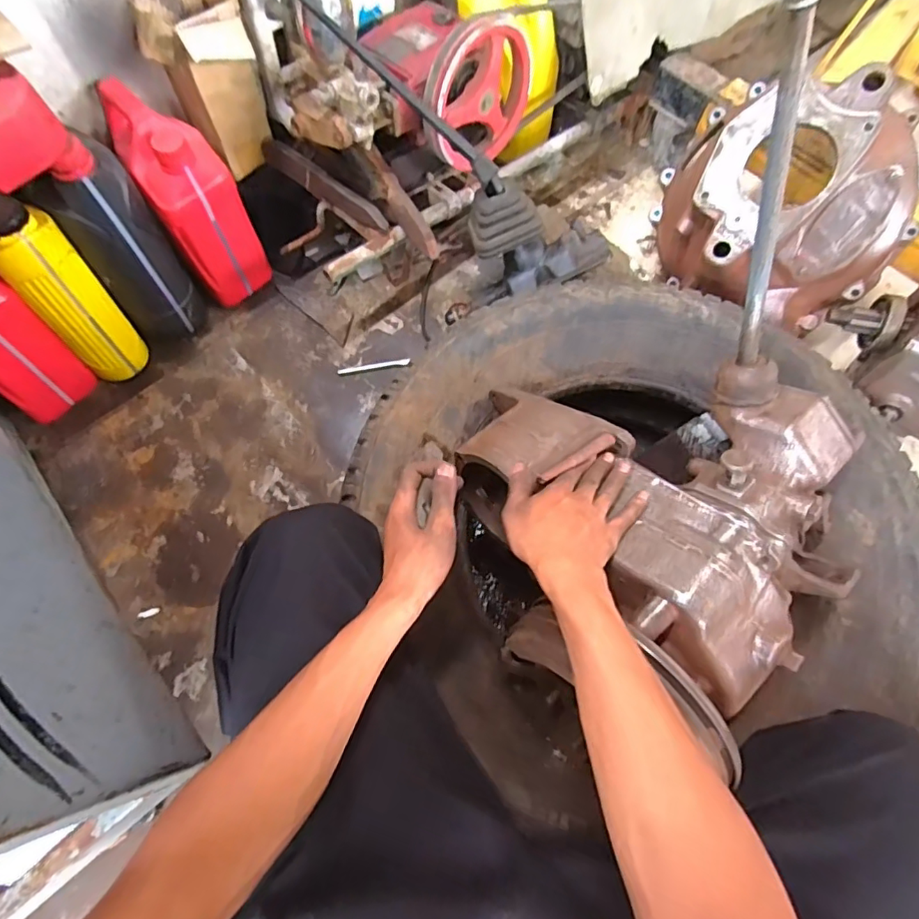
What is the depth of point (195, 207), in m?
0.771
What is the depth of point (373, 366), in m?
0.887
